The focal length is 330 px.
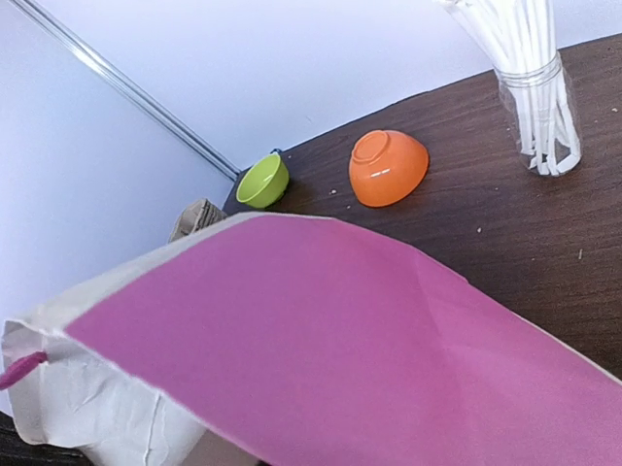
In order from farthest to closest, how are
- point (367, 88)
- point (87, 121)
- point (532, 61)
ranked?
point (87, 121), point (367, 88), point (532, 61)

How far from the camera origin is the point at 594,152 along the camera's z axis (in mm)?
249

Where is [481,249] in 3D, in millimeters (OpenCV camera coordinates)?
(162, 19, 295)

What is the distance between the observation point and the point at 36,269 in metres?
0.48

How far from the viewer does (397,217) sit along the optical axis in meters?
0.40

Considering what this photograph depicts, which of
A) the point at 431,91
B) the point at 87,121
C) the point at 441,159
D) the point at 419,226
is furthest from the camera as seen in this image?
the point at 87,121

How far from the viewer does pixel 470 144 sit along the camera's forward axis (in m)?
0.38

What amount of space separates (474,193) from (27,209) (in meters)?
0.76

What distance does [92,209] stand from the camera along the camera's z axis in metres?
0.59

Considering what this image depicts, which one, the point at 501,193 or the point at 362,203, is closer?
the point at 501,193

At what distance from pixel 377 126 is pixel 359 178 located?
162mm

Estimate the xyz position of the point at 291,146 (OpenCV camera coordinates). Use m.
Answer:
(-0.056, -0.194, 0.740)

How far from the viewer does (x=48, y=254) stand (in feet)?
1.66

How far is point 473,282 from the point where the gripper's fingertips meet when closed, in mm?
241

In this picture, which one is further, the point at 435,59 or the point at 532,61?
the point at 435,59

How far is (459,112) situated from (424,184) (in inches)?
5.29

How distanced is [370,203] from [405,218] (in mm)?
61

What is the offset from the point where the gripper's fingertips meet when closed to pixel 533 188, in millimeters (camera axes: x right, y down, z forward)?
(222, -98, 195)

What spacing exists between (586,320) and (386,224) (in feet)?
0.84

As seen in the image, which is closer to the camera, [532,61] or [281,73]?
[532,61]

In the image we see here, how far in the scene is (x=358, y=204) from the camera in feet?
1.50

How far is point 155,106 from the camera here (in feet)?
2.34

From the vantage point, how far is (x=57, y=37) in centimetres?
52.2

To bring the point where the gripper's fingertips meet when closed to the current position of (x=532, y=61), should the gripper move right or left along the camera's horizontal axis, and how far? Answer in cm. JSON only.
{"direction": "right", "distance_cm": 16.3}

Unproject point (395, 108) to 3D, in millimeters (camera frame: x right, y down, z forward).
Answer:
(137, -211, 532)

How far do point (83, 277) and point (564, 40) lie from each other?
0.95m
